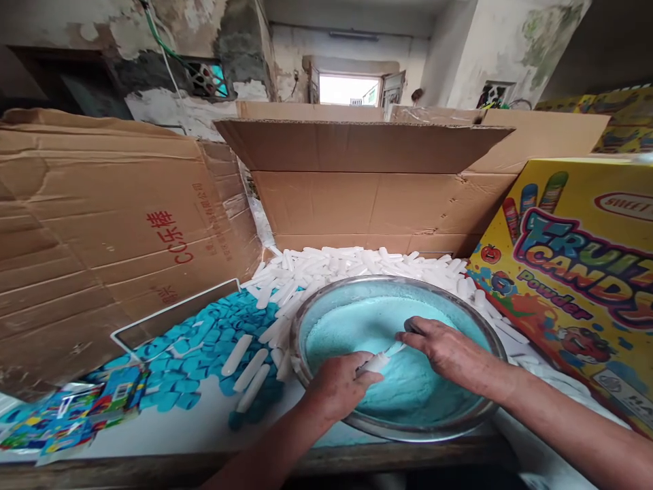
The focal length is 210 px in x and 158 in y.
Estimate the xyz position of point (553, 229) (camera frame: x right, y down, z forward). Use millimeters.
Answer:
(456, -41, 390)

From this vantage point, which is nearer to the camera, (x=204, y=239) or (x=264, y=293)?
(x=204, y=239)

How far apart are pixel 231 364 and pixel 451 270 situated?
65.0 centimetres

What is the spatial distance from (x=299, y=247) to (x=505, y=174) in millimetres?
601

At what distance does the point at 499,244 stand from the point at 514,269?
0.093 meters

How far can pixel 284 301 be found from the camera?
543 mm

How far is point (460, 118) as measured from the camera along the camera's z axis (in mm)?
417

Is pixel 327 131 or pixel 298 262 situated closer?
pixel 327 131

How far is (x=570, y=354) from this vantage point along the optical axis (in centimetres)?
36.5

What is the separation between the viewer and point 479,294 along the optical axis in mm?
572

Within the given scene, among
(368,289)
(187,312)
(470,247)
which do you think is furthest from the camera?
(470,247)

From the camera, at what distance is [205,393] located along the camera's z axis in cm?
38.7

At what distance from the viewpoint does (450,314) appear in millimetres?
475

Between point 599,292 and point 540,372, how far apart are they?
22.0 cm

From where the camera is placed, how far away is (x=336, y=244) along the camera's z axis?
0.692 metres

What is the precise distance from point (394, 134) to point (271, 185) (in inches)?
11.45

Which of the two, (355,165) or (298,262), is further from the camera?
(298,262)

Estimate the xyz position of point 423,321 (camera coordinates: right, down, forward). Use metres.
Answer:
(0.130, 0.137, 0.275)

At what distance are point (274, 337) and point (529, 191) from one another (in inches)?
27.52

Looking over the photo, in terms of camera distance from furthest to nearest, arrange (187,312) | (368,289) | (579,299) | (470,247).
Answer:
1. (470,247)
2. (368,289)
3. (187,312)
4. (579,299)

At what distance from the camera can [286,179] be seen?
491 millimetres

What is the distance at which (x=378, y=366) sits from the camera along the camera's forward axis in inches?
11.85

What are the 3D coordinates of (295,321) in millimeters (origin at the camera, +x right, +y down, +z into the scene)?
(-58, 194, 412)
